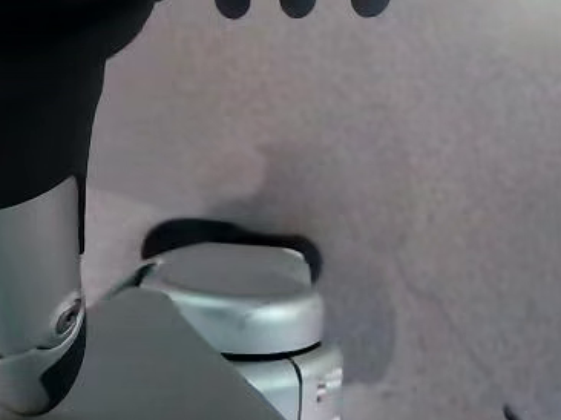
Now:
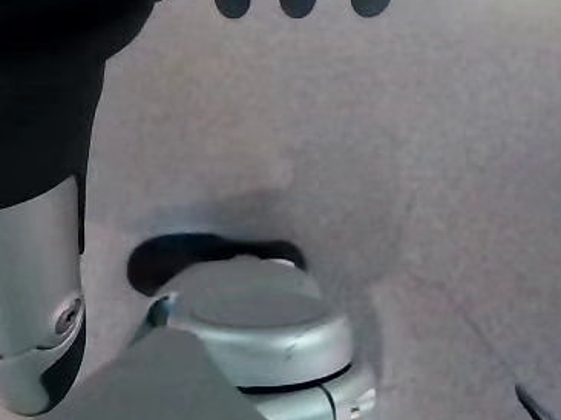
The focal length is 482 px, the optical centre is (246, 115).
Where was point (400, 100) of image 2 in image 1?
[436, 110]
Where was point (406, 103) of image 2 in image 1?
[441, 114]
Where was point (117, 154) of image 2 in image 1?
[144, 124]
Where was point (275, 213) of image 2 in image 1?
[295, 206]
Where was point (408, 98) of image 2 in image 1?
[443, 110]
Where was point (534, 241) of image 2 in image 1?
[550, 269]
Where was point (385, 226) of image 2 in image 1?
[404, 234]
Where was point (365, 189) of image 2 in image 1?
[389, 194]
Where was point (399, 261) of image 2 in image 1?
[413, 270]
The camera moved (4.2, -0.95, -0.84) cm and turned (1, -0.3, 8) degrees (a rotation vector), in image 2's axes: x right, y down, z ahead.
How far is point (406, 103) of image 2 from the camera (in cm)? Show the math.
Same point in image 1: (441, 114)
Lens distortion: small
With the camera's turn undone = (441, 114) rotated by (-1, 0.3, -8) degrees = (442, 95)
Disparity in x = 442 - 406 = 36 px
Pixels from centre = 442 - 246 = 196 px
Depth = (focal length × move right - pixels from centre × move ahead) / disparity = (482 × 4.2 - 196 × (-0.84)) / 36 = (2024.4 - (-164.64)) / 36 = 2189.04 / 36 = 60.8 cm
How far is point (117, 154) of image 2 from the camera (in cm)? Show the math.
Same point in image 1: (144, 124)
Lens distortion: small
With the camera's turn undone = (144, 124) rotated by (-1, 0.3, -8) degrees = (149, 146)
Disparity in x = 149 - 117 = 32 px
Pixels from centre = 149 - 246 = -97 px
Depth = (focal length × move right - pixels from centre × move ahead) / disparity = (482 × 4.2 - (-97) × (-0.84)) / 32 = (2024.4 - 81.48) / 32 = 1942.92 / 32 = 60.7 cm
